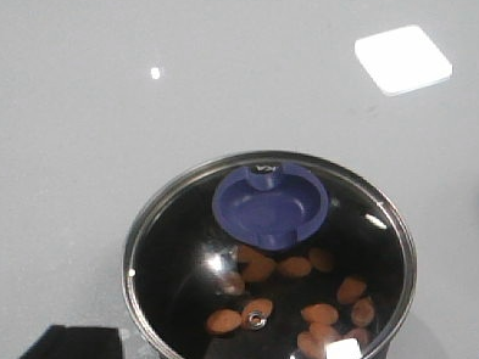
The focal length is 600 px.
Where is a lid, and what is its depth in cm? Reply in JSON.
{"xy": [323, 263], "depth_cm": 44.2}
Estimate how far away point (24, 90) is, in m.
0.563
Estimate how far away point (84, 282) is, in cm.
44.0
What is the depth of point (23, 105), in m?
0.551
